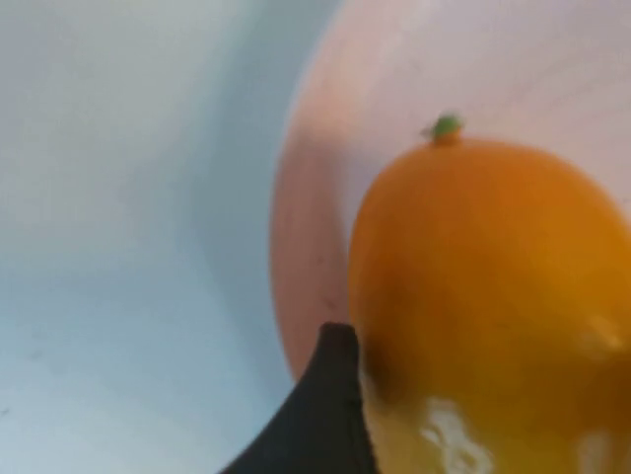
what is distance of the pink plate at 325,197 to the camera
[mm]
170

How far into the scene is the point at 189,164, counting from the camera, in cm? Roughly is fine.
18

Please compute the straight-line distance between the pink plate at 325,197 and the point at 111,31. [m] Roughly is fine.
0.08

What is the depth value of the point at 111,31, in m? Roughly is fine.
0.17

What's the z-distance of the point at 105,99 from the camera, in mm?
177

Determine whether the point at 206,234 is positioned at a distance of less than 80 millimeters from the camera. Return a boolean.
false

